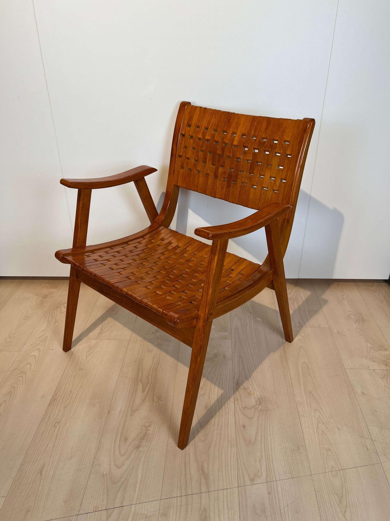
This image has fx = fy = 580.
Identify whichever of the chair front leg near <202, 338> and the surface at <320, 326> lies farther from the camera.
surface at <320, 326>
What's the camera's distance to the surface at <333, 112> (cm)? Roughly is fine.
195
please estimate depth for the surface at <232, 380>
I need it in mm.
1785
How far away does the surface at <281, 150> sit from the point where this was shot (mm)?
1714
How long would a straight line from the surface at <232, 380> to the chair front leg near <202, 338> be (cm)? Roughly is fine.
36
